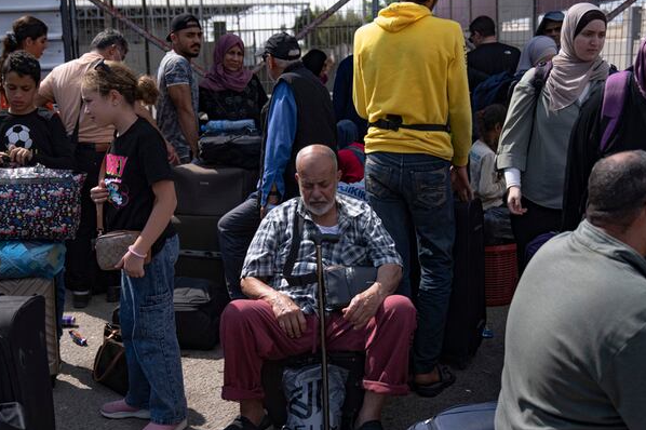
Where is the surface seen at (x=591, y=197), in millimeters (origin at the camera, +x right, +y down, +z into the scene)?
(752, -50, 2207)

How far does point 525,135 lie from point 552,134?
13 cm

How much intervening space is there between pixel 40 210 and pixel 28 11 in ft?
10.5

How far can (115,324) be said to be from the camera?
4.43 metres

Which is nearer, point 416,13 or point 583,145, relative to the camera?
point 583,145

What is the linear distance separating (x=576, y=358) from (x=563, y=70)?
2183mm

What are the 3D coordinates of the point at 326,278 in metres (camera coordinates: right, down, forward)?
(0.02, 0.29, 3.62)

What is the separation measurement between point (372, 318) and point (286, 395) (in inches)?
20.8

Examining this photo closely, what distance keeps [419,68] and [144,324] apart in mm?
1787

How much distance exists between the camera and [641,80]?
9.61ft

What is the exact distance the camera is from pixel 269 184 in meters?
4.33

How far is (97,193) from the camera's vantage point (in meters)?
3.53

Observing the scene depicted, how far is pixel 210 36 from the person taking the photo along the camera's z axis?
687 centimetres

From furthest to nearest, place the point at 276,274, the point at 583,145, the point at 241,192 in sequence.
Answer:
the point at 241,192 → the point at 276,274 → the point at 583,145

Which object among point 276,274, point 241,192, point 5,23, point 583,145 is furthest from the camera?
point 5,23

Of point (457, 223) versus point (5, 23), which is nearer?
point (457, 223)

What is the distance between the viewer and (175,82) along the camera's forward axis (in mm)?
5461

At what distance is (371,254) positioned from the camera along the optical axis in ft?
12.3

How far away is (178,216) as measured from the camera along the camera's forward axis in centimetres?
541

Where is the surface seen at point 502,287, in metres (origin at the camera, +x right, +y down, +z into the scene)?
(1.06, 0.43, 4.66)

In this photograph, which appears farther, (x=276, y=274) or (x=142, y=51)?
(x=142, y=51)

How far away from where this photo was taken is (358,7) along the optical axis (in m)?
7.13

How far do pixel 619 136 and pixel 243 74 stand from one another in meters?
3.43
